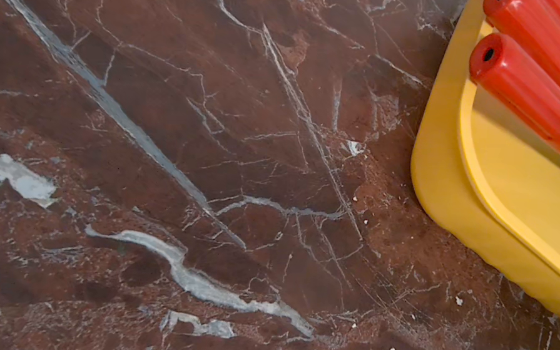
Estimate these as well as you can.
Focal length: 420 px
The image puts pixel [131, 21] at a depth of 24.8 centimeters.
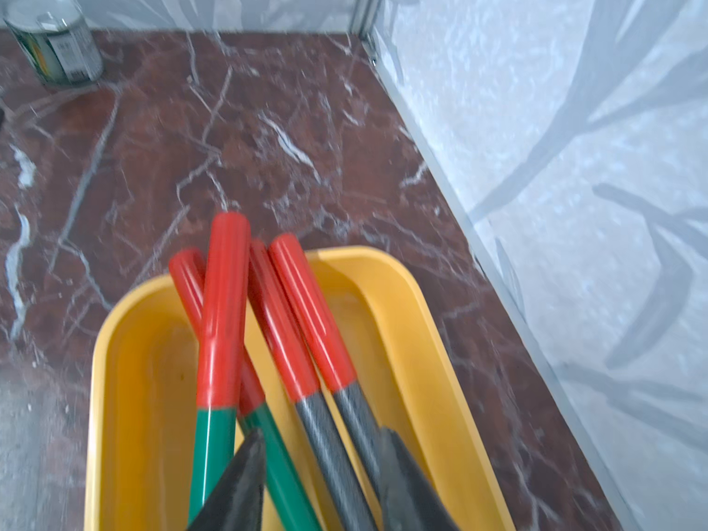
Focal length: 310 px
The image puts pixel [487, 480] at a depth of 23.3 centimeters.
